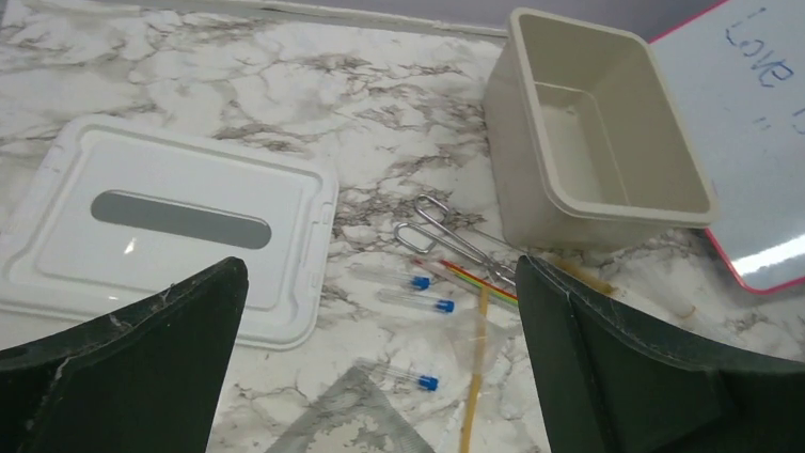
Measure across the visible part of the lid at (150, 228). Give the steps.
Real span ≈ 28.9 cm
Edges: (18, 207), (325, 256)
Span in the image = √((325 − 18)² + (256 − 207)²) = 311 px
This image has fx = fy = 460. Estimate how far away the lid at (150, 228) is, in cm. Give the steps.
Distance = focal length × real span ÷ span in the image = 460 × 28.9 ÷ 311 = 42.7 cm
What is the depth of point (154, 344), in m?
0.092
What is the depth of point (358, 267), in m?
0.507
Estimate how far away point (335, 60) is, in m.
0.641
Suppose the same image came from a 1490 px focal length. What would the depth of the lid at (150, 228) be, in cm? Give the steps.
Distance = focal length × real span ÷ span in the image = 1490 × 28.9 ÷ 311 = 138.5 cm
